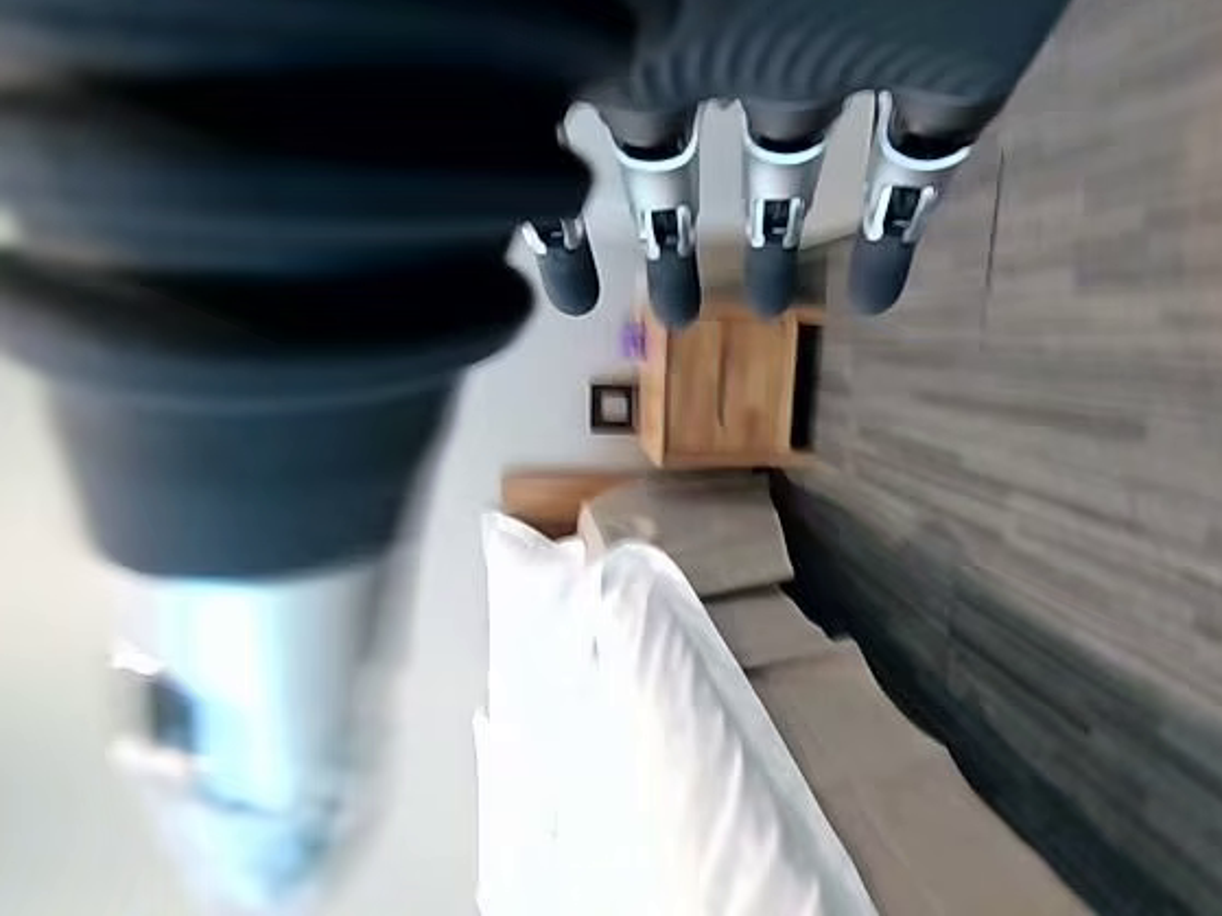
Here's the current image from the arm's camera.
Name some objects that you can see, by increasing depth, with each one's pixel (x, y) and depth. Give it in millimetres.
- beige bed: [919, 838], 657 mm
- wooden nightstand: [733, 388], 1611 mm
- black picture frame: [613, 403], 1840 mm

